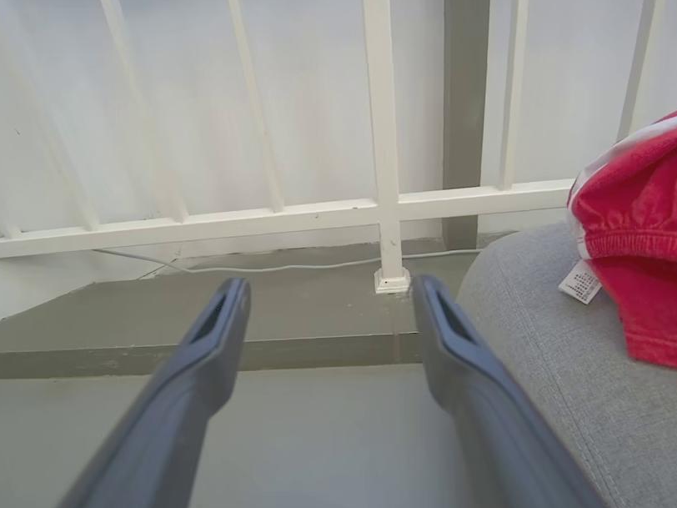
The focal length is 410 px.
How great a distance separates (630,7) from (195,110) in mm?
897

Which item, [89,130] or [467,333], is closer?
[467,333]

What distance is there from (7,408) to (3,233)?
14.07 inches

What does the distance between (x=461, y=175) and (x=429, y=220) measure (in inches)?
5.68

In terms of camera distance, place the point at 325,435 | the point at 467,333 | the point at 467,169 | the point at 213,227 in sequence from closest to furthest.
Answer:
the point at 467,333 → the point at 325,435 → the point at 213,227 → the point at 467,169

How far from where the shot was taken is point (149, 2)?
0.799 metres

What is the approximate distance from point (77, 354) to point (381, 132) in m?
0.718

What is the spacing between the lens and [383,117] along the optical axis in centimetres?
66.4

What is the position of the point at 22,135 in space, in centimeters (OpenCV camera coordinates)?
(-65.7, -24.7, 80.0)

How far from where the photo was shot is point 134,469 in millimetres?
59

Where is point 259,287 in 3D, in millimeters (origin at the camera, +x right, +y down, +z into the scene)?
(-173, 74, 887)

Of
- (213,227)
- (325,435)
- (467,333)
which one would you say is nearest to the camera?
(467,333)

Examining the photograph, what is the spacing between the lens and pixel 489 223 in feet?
3.164

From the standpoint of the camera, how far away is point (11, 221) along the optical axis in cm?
80.7

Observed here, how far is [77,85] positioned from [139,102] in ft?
1.120

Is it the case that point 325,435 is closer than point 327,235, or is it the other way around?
point 325,435

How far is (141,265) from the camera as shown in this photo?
100.8 centimetres

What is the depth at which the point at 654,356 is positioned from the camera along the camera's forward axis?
270mm

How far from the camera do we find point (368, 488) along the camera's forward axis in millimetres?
556

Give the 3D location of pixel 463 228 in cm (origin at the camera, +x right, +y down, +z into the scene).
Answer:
(28.5, -5.7, 94.8)

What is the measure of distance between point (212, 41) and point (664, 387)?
911 mm

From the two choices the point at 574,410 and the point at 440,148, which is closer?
the point at 574,410

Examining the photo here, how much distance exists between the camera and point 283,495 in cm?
56.1
